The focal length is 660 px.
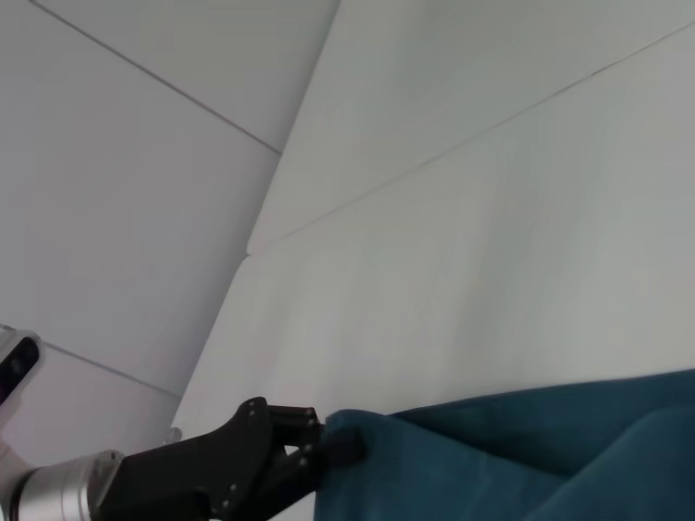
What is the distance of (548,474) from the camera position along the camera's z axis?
0.302m

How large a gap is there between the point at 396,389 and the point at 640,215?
19.4 centimetres

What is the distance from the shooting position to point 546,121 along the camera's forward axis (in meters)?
0.446

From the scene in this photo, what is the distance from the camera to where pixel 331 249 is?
2.162 feet

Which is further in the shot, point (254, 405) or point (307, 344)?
point (307, 344)

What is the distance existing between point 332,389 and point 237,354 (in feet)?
0.833

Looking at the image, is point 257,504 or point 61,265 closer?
point 257,504

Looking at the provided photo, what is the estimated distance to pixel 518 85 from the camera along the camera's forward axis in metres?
0.500

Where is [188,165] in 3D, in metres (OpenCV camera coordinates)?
(-0.234, -0.140, 0.937)

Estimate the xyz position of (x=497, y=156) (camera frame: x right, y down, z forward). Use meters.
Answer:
(0.104, -0.078, 0.477)

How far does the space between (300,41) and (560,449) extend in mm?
892

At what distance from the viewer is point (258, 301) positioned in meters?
0.774

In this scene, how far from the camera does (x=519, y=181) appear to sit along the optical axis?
1.444ft

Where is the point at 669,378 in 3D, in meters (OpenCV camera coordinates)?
(0.132, 0.048, 0.279)

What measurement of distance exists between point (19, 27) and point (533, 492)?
83.4 centimetres

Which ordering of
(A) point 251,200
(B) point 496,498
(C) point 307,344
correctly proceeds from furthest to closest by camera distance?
1. (A) point 251,200
2. (C) point 307,344
3. (B) point 496,498

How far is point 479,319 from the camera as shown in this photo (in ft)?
1.335

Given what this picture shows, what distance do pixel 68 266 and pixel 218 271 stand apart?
7.74 inches

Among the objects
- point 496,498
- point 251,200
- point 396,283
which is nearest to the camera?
point 496,498

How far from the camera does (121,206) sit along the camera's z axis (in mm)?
884

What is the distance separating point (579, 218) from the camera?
0.375 metres

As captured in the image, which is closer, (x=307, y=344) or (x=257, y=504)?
(x=257, y=504)

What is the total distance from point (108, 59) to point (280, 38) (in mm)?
273
